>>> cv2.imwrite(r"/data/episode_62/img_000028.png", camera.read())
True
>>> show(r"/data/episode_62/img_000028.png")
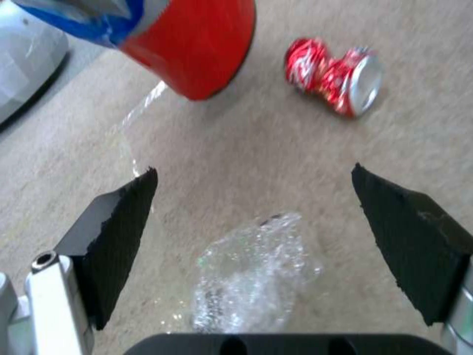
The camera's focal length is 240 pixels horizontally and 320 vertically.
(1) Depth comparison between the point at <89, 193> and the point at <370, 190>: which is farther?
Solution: point at <89, 193>
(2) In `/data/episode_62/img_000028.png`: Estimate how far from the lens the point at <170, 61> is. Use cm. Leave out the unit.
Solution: 33.2
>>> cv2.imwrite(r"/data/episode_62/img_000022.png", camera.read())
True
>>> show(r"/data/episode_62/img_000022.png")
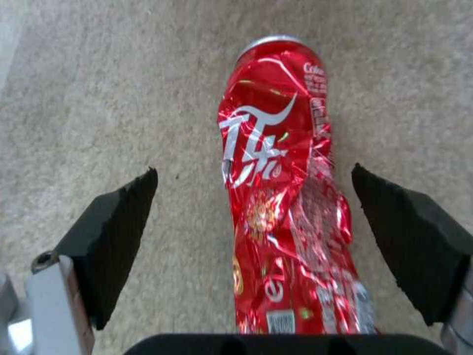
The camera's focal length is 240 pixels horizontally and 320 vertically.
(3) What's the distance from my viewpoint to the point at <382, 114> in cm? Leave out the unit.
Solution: 14.7
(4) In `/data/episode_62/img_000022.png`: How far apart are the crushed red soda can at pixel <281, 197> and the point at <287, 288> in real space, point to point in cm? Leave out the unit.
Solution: 2.9
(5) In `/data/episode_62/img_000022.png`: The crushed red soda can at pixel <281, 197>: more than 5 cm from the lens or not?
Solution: yes
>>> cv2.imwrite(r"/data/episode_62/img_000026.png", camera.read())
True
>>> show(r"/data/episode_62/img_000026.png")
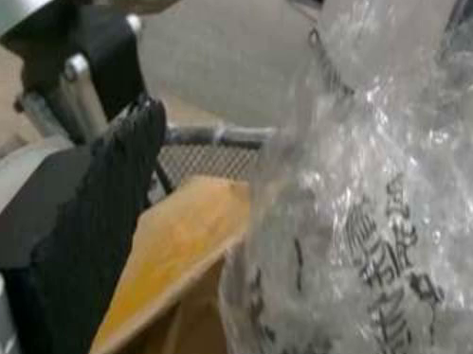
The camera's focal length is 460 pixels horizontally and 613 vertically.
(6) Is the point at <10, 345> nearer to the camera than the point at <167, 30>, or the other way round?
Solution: point at <10, 345>
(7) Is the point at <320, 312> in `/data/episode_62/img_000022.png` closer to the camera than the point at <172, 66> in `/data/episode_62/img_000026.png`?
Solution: yes
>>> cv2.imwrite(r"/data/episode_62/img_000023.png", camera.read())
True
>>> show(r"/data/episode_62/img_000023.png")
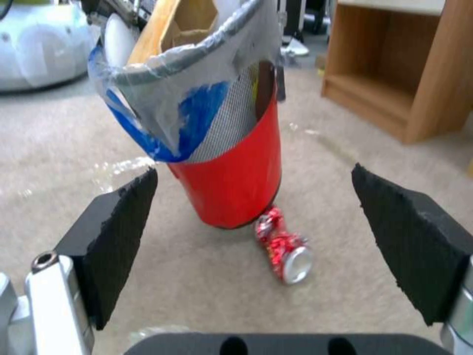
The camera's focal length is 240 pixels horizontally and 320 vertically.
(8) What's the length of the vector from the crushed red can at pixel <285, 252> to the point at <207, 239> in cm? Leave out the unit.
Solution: 15.6
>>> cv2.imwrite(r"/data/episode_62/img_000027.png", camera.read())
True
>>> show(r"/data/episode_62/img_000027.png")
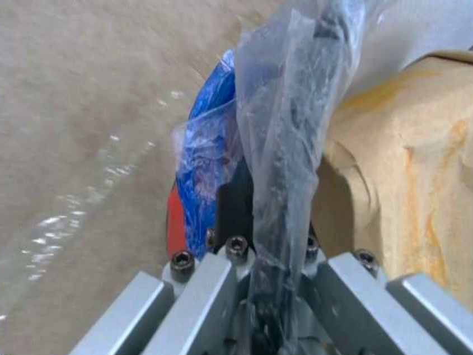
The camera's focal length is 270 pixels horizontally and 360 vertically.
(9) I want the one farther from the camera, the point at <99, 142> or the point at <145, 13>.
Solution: point at <145, 13>
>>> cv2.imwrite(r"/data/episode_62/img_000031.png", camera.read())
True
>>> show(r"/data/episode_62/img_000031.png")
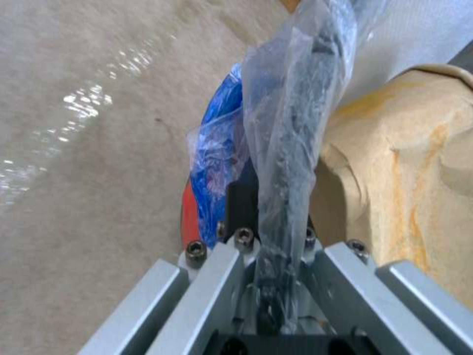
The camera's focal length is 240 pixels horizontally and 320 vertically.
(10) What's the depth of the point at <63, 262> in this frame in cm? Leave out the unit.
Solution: 29.2
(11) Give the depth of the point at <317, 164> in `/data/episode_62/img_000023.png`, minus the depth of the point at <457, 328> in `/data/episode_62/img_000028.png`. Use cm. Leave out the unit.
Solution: 60.0
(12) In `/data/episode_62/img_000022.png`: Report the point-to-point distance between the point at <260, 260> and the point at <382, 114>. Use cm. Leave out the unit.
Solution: 10.6
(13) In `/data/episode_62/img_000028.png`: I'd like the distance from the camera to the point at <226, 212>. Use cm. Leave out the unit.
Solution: 32.6
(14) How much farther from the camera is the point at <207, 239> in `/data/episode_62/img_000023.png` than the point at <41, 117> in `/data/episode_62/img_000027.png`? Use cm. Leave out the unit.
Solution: 13.8
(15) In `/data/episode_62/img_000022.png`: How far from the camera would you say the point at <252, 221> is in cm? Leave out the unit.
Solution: 11.1
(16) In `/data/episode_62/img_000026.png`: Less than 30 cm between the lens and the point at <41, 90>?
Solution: yes
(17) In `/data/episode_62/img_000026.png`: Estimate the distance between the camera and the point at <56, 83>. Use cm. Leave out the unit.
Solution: 23.6
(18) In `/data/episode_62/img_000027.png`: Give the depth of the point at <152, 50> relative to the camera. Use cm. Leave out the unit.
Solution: 46.4
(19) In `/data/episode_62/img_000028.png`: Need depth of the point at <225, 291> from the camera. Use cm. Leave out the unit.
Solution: 27.2
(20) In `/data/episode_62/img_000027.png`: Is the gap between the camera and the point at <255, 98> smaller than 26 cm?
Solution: yes
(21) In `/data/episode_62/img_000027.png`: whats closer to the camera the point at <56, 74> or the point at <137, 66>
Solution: point at <56, 74>
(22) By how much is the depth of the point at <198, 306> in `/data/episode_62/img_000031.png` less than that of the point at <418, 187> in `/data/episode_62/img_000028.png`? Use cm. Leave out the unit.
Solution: 18.0
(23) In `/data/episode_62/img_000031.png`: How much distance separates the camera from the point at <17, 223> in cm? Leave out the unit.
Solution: 28.4
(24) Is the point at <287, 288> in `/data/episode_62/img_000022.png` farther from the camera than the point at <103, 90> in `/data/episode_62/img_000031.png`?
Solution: no
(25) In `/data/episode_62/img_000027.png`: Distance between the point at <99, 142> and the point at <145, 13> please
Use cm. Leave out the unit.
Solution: 22.2
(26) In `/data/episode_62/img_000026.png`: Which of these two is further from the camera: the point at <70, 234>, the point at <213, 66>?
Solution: point at <213, 66>
